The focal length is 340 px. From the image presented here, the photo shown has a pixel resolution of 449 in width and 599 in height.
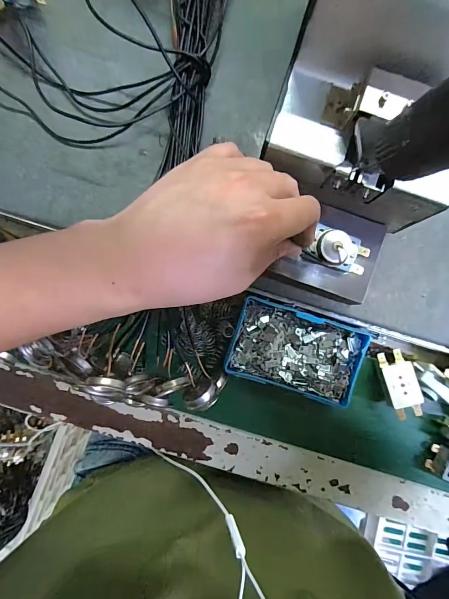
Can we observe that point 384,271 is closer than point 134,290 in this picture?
No

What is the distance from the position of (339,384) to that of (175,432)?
6.04 inches

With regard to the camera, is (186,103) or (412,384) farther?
(412,384)

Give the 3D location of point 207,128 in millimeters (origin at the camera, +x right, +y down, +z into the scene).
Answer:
(-15, -145, 291)

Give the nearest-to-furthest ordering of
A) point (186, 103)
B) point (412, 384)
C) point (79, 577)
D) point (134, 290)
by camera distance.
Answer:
point (134, 290), point (79, 577), point (186, 103), point (412, 384)

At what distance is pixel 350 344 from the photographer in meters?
0.30

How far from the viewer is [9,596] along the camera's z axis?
179 mm

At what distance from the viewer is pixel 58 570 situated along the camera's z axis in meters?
0.21

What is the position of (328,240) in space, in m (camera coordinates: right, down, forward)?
(0.077, -0.044, 0.254)

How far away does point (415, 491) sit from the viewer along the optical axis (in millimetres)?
319

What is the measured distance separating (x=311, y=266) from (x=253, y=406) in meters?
0.15

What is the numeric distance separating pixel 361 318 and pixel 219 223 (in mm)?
181

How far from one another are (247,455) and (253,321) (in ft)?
0.41

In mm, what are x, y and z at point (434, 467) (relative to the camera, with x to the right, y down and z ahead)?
(193, 155, 316)

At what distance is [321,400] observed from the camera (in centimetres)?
30.3

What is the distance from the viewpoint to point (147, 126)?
0.29m

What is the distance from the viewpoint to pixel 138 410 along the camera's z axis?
313mm

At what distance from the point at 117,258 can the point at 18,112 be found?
0.717ft

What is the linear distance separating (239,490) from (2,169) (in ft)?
1.18

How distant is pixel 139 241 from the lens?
0.17 meters

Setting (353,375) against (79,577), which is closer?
(79,577)

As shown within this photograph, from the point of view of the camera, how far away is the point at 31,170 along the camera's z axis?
0.29 metres

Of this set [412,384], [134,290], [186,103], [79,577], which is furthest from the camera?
[412,384]
